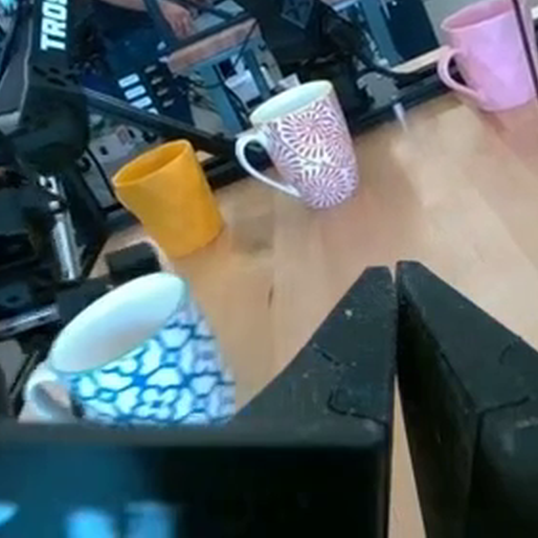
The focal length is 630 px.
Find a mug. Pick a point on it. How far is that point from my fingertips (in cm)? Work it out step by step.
Where the fingertips would meet: at (390, 299), depth ≈ 10.9 cm
Mug: at (299, 133), depth ≈ 56.7 cm
Ahead = object depth - fingertip depth = 56.7 - 10.9 = 45.8 cm
Right of the fingertips ≈ -3.7 cm
Down from the fingertips ≈ -7.3 cm
Total distance = √(ahead² + right² + down²) = √(45.8² + (-3.7)² + (-7.3)²) = 46.5 cm
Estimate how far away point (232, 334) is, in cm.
48.1
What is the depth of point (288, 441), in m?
0.035
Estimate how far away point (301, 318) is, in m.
0.462
